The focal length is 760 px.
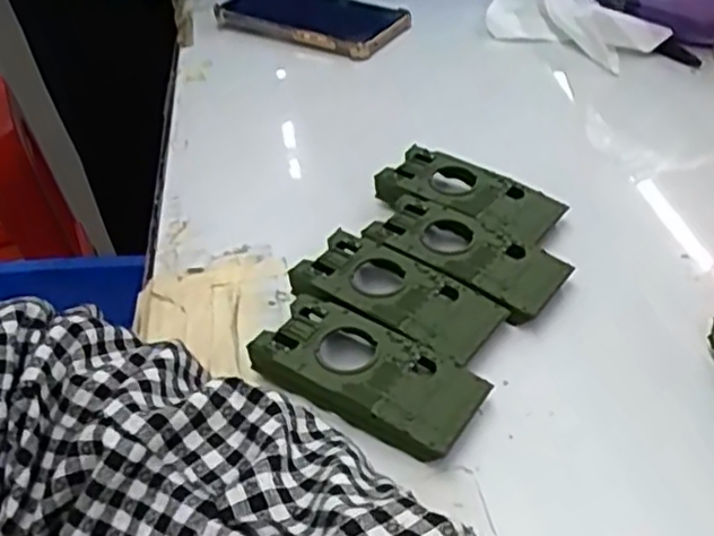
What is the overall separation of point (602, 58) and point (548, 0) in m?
0.07

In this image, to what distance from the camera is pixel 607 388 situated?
345mm

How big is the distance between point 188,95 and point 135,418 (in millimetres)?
403

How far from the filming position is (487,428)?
0.33 m

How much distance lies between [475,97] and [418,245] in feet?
1.01

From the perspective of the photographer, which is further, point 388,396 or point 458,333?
point 458,333

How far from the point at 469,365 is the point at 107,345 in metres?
0.16

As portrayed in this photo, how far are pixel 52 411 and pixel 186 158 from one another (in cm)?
32.0

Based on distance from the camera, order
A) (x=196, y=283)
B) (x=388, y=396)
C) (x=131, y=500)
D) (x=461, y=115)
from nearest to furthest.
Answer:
(x=131, y=500)
(x=388, y=396)
(x=196, y=283)
(x=461, y=115)

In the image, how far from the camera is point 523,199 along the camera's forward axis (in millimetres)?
433

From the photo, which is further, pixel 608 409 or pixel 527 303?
pixel 527 303

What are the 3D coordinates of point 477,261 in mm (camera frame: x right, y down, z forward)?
(62, -3, 394)

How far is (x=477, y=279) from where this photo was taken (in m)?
0.38

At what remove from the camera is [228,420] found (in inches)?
9.69

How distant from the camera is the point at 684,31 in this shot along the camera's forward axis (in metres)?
0.58

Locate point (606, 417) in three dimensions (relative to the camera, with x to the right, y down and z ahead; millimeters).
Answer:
(109, 66, 334)

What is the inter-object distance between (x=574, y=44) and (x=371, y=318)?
1.147ft

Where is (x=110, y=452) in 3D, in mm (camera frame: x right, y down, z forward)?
(-73, 55, 226)

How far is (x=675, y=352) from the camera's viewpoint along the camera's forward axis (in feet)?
1.18

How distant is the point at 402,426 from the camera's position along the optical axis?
32.0 cm

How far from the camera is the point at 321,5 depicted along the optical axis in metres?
0.72

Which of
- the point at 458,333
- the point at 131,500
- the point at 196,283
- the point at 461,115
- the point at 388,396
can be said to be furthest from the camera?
the point at 461,115

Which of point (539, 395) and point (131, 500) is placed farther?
point (539, 395)
